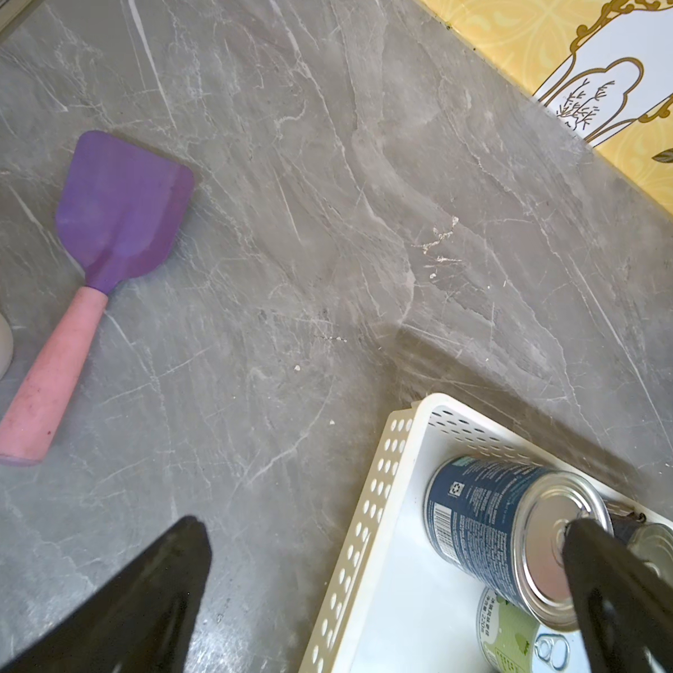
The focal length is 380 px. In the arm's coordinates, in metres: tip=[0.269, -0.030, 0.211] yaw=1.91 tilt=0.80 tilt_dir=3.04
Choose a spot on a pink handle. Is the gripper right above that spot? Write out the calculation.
Pink handle: at (24, 436)
Going straight down, the gripper lands at: (269, 461)
Error right in the image: about -0.136 m
Error up in the image: about 0.020 m
Image right, in the arm's axes = (cos(yaw), sin(yaw)) = (cos(1.91), sin(1.91)) = (-0.333, 0.943)
Image up, in the arm's axes = (-sin(yaw), cos(yaw)) = (-0.943, -0.333)
Move = error right * image right + error up * image up = -0.136 * (-0.333, 0.943) + 0.020 * (-0.943, -0.333) = (0.026, -0.135) m
New position = tip + move = (0.269, -0.030) + (0.026, -0.135) = (0.295, -0.165) m
Length of the move = sqrt(0.026^2 + (-0.135)^2) = 0.137 m
Lined up (within 0.02 m)? 0.137 >= 0.02, so no
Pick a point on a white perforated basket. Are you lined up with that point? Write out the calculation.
White perforated basket: at (401, 601)
Going straight down, the gripper lands at: (269, 461)
Error right in the image: about 0.108 m
Error up in the image: about -0.104 m
Image right, in the arm's axes = (cos(yaw), sin(yaw)) = (cos(1.91), sin(1.91)) = (-0.333, 0.943)
Image up, in the arm's axes = (-sin(yaw), cos(yaw)) = (-0.943, -0.333)
Move = error right * image right + error up * image up = 0.108 * (-0.333, 0.943) + (-0.104) * (-0.943, -0.333) = (0.062, 0.136) m
New position = tip + move = (0.269, -0.030) + (0.062, 0.136) = (0.331, 0.106) m
Length of the move = sqrt(0.062^2 + 0.136^2) = 0.149 m
Lined up (within 0.02 m)? 0.149 >= 0.02, so no
